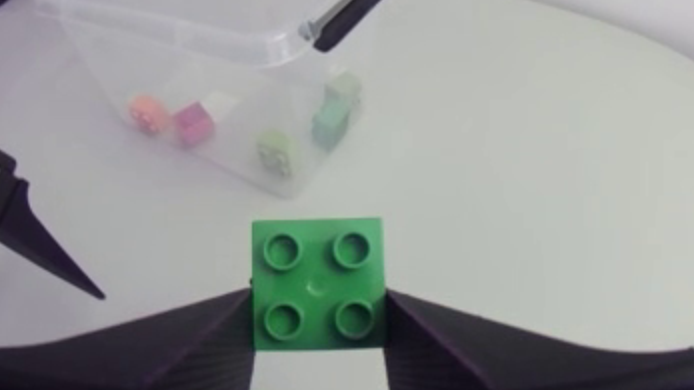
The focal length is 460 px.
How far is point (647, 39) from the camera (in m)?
0.525
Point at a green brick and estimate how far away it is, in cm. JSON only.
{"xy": [317, 283], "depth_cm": 10.8}
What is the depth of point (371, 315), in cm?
10.4
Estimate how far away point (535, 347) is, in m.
0.060
